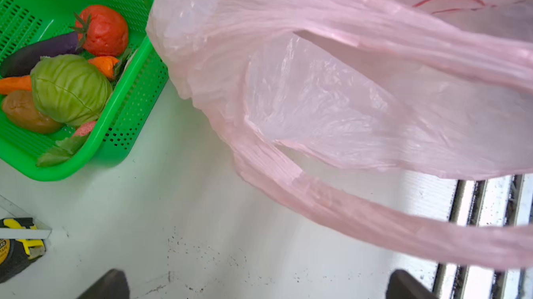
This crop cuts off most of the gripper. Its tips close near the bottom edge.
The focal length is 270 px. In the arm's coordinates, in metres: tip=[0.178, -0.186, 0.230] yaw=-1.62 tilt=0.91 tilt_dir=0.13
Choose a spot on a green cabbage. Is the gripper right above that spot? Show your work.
Green cabbage: pixel (70, 85)
Where the gripper would land: (302, 269)
Error right in the image ≈ -0.268 m
Error up in the image ≈ 0.202 m
Image right, in the arm's axes = (cos(yaw), sin(yaw)) = (cos(-1.62), sin(-1.62)) = (-0.049, -0.999)
Image up, in the arm's axes = (-sin(yaw), cos(yaw)) = (0.999, -0.049)
Move = error right * image right + error up * image up = -0.268 * (-0.049, -0.999) + 0.202 * (0.999, -0.049) = (0.215, 0.258) m
Goal = tip + move = (0.178, -0.186) + (0.215, 0.258) = (0.393, 0.072) m
Distance to move = sqrt(0.215^2 + 0.258^2) = 0.336 m
Lined up (within 0.02 m)? 0.336 >= 0.02, so no
